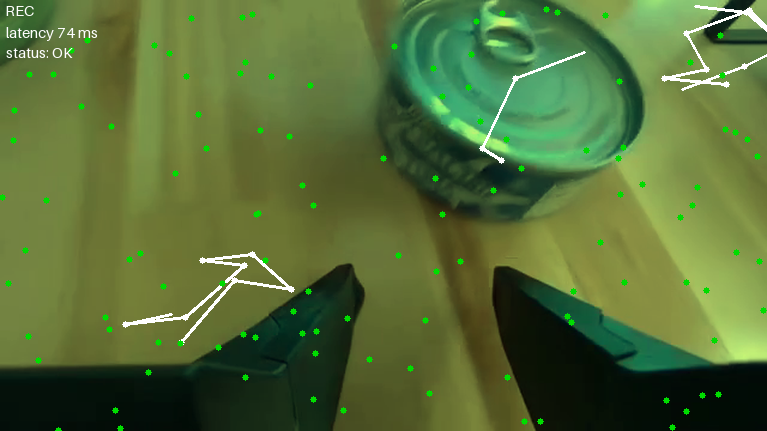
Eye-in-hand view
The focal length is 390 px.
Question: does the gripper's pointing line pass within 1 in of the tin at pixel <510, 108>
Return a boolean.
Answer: False

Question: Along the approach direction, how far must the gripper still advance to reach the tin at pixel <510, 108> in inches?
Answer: 0.9

